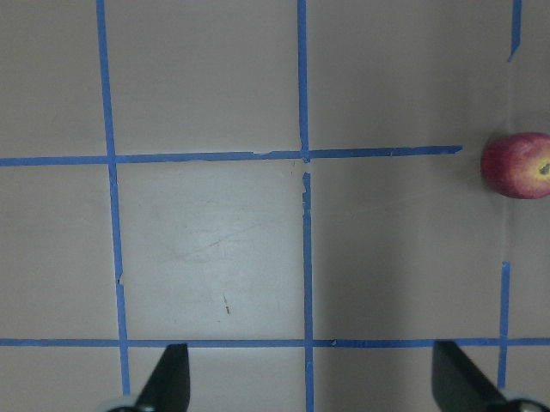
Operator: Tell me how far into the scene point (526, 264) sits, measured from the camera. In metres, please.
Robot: 0.490 metres from the camera.
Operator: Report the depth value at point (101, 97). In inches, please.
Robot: 18.9 inches or so.
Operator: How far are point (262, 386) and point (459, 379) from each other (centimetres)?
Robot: ~45.9 centimetres
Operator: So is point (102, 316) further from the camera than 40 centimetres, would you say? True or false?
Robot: True.
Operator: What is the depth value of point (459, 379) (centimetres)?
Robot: Close to 12.2 centimetres.
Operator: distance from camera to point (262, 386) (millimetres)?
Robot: Looks like 533 millimetres.
